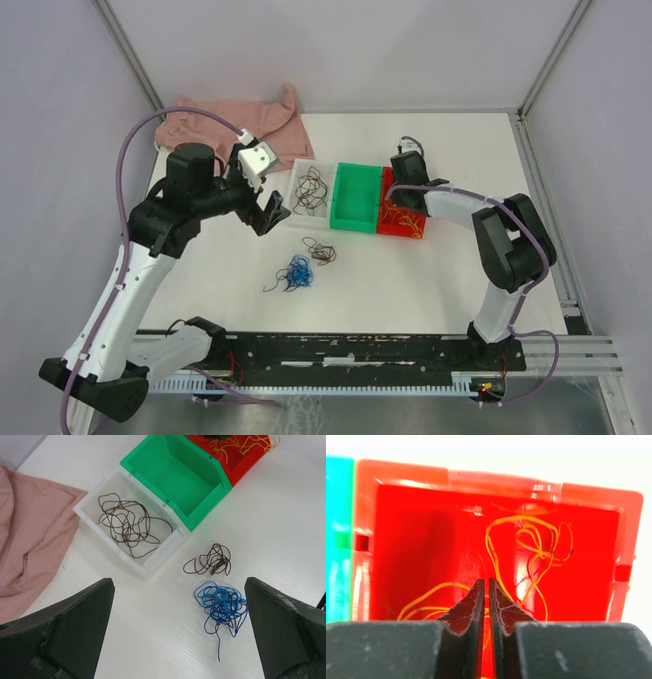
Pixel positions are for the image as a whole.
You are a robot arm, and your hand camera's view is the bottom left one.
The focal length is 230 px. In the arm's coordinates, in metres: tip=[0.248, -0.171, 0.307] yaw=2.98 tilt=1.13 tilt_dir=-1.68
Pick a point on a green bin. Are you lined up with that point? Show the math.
Green bin: at (176, 471)
Where the gripper would land, going straight down: (198, 599)
Offset right in the picture ≈ -0.042 m
Offset up in the picture ≈ 0.270 m
Picture right, in the arm's axes = (cos(yaw), sin(yaw)) = (cos(2.98), sin(2.98)) = (-0.987, 0.161)
Picture up, in the arm's axes = (-sin(yaw), cos(yaw)) = (-0.161, -0.987)
Move = offset right × picture right + offset up × picture up = -0.042 × (-0.987, 0.161) + 0.270 × (-0.161, -0.987) = (-0.002, -0.273) m
New position = tip + move = (0.248, -0.171) + (-0.002, -0.273) = (0.246, -0.444) m
Length of the move = √((-0.002)² + (-0.273)²) = 0.273 m
Lined up (within 0.02 m)? 0.273 ≥ 0.02, so no
